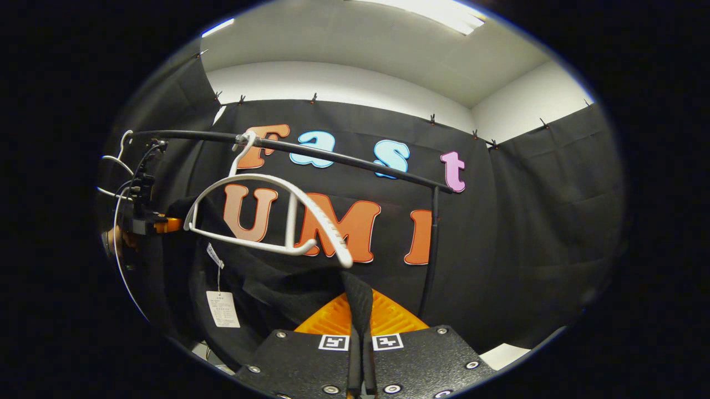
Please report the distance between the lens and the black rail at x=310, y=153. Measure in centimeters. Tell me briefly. Roughly 29.6 cm from the viewpoint.
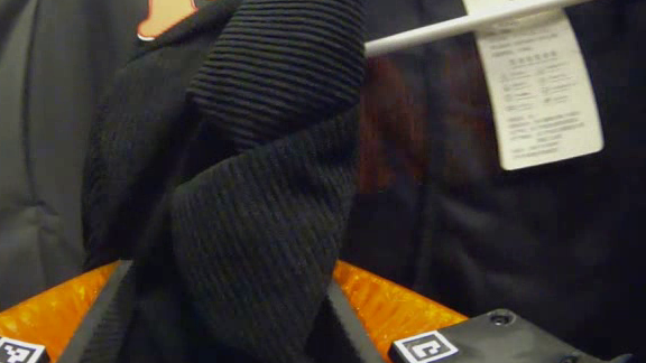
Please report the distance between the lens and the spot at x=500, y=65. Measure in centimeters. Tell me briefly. Roughly 13.8 cm from the viewpoint.
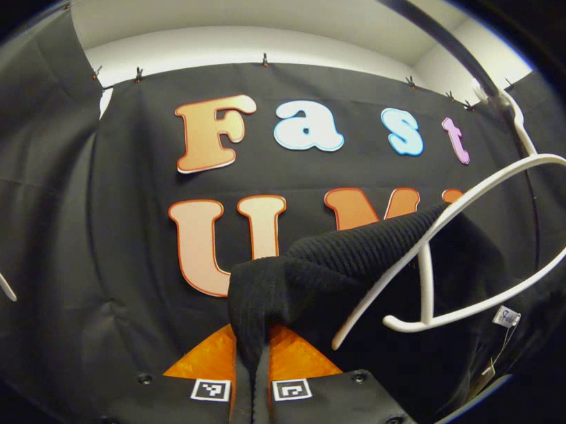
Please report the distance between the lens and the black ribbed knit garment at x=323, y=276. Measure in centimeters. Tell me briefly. Roughly 12.4 cm from the viewpoint.
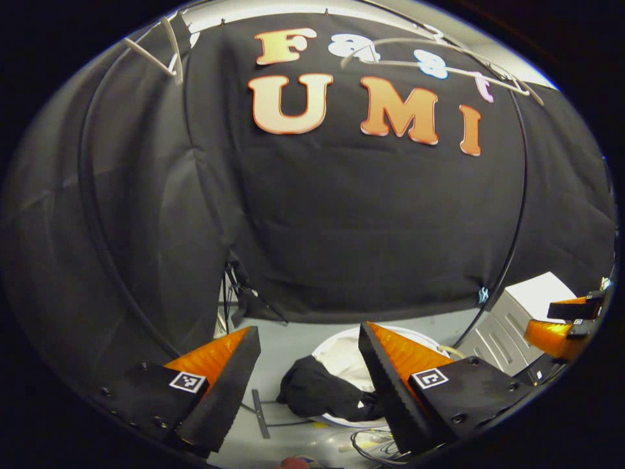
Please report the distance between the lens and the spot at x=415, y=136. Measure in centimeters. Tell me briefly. Roughly 71.0 cm from the viewpoint.
